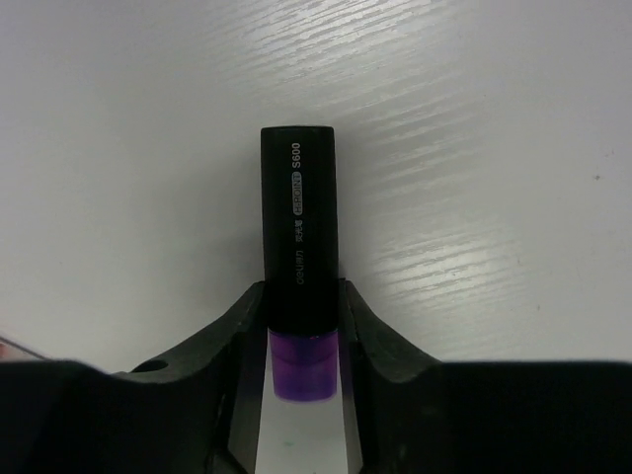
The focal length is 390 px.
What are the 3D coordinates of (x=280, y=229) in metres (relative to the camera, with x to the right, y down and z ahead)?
(-0.012, -0.003, 0.125)

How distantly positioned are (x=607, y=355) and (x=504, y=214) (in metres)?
0.081

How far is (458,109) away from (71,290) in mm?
161

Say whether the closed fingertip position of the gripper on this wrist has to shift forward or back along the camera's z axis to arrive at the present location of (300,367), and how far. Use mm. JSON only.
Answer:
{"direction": "back", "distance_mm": 18}

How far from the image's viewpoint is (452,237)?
0.480ft

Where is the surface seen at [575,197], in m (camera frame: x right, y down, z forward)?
(0.094, -0.016, 0.141)

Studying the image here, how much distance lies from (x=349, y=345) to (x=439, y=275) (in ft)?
0.252

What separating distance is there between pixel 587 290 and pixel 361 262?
0.297 feet

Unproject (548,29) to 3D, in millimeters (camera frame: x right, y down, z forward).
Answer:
(74, -67, 123)

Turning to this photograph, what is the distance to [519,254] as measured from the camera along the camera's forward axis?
0.148 meters

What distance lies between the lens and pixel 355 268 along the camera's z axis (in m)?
0.151

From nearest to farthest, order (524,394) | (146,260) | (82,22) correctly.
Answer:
(524,394) < (82,22) < (146,260)

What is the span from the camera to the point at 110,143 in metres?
0.136

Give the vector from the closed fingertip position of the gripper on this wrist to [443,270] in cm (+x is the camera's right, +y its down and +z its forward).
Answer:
(5.4, -0.8, 0.2)

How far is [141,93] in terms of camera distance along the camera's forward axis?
130mm

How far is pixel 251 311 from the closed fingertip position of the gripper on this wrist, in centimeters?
4.2

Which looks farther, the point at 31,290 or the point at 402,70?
the point at 31,290

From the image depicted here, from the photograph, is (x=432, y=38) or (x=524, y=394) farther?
(x=432, y=38)

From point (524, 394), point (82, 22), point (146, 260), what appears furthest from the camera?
point (146, 260)

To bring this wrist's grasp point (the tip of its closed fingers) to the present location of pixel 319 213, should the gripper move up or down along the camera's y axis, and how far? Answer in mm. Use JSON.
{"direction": "up", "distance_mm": 28}

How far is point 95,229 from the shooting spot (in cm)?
14.6

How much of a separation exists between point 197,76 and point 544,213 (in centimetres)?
13.2

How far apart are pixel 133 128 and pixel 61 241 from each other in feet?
0.176

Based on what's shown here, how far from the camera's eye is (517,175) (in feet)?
0.455

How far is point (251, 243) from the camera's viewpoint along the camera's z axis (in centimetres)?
14.7

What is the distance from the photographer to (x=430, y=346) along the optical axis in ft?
0.531

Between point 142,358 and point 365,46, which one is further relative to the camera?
point 142,358
